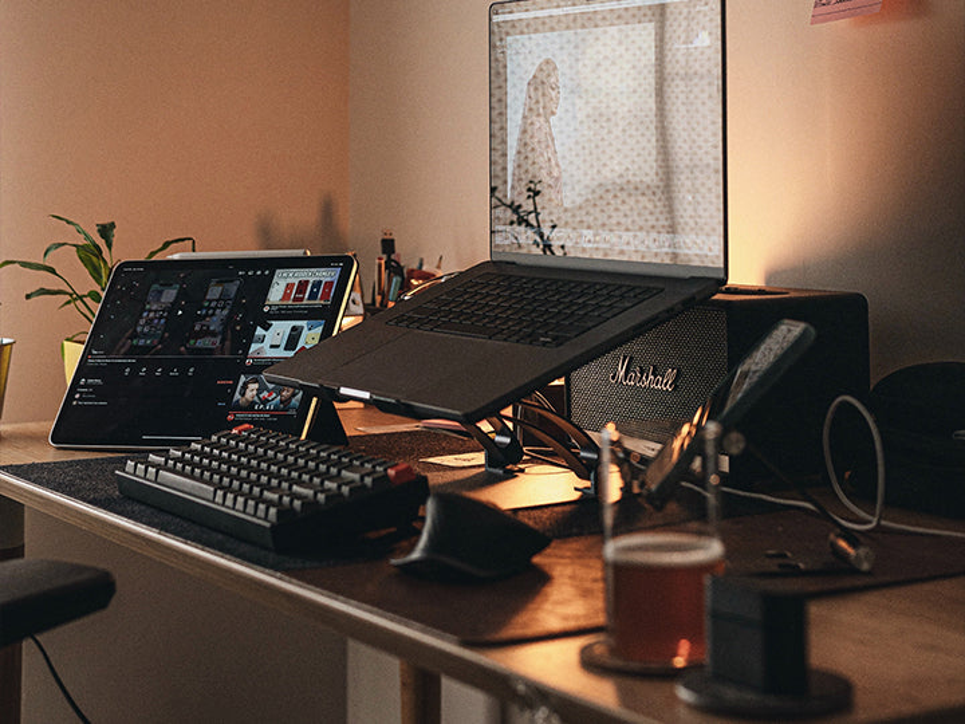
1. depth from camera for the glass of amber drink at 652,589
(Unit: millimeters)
That's 1107 millimeters.
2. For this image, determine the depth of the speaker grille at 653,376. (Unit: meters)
I'd estimate 1.623 meters.
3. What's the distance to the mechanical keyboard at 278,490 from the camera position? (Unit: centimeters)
Depth: 139.8 centimeters.
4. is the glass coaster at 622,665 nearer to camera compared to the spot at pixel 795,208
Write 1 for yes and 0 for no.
1
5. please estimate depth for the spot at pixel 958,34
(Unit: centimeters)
That's 160.8 centimeters.
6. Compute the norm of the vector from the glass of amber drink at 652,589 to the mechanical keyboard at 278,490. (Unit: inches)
~15.6 inches
